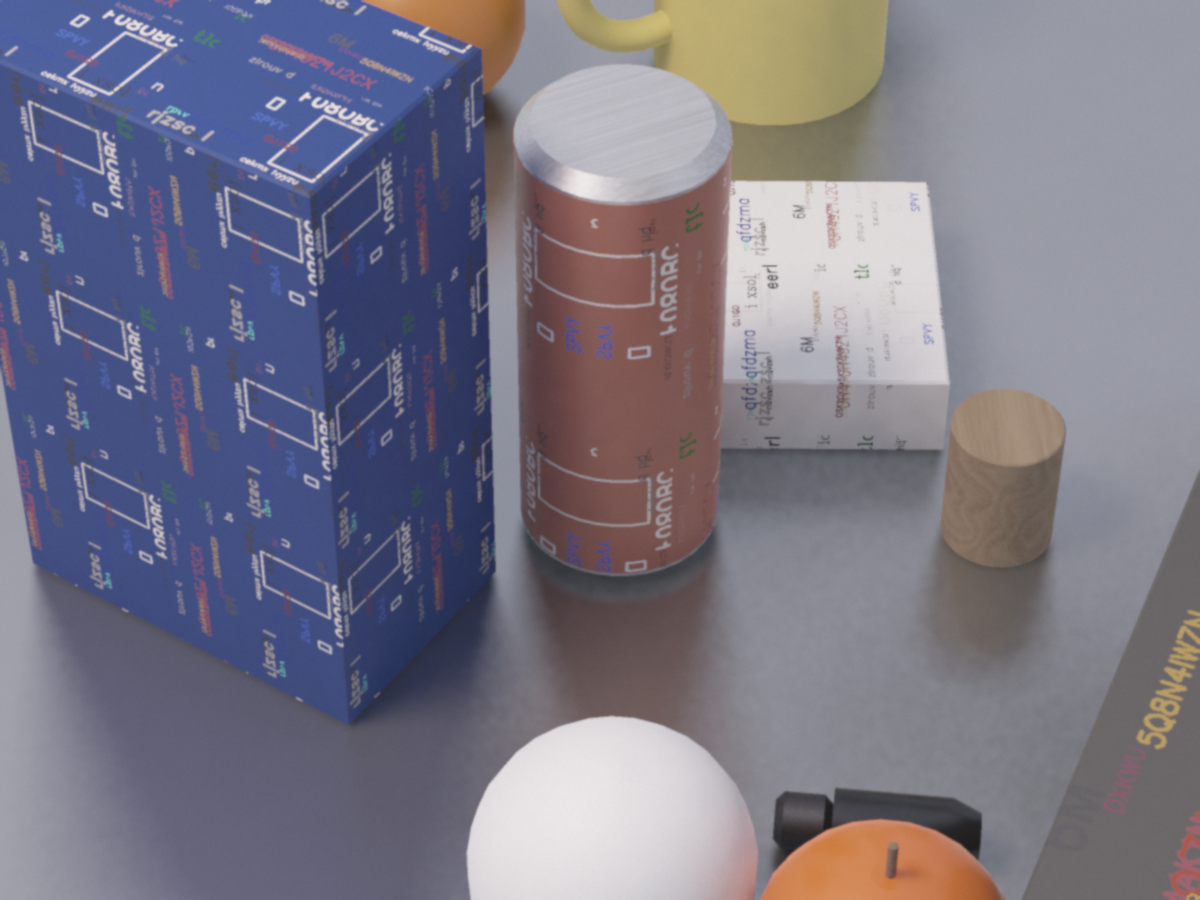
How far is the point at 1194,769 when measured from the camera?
684mm

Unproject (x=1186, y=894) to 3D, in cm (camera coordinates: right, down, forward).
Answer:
(11.9, 9.0, 66.0)

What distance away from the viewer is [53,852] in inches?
31.16

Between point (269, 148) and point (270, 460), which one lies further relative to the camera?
point (270, 460)

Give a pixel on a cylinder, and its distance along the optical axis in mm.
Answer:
[1002,477], 840 mm

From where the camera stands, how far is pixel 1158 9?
104.8cm

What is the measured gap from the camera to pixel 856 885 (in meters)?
0.71

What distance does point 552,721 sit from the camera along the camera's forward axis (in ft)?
2.70

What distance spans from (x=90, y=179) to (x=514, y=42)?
10.40 inches

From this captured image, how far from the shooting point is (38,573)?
0.86 meters

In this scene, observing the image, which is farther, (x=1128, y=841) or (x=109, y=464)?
(x=109, y=464)

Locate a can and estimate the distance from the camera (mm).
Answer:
(621, 315), 793 mm

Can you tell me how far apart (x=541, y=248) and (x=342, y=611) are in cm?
10.1

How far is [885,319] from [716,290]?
4.09 inches

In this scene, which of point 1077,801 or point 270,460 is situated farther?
point 270,460

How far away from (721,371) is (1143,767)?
191 millimetres

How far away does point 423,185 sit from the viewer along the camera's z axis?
2.445ft

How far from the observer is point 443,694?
0.83m

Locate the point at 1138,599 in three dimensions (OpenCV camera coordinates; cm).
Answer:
(14.2, 3.9, 85.5)
